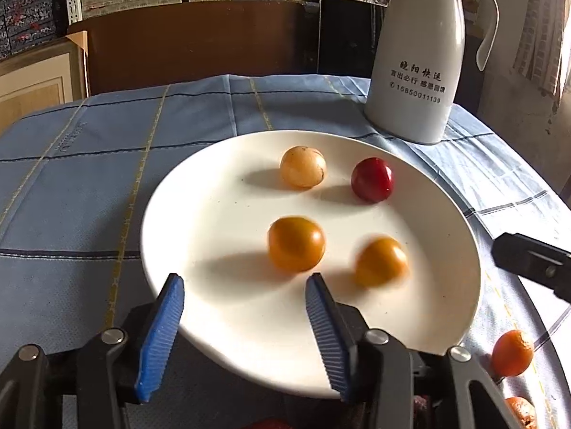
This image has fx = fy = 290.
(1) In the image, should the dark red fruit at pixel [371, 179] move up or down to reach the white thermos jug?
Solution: up
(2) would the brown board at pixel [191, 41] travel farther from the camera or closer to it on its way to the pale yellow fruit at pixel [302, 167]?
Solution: closer
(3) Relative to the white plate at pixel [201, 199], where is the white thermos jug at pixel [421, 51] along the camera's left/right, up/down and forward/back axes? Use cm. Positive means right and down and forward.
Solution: [27.1, -20.2, 5.7]
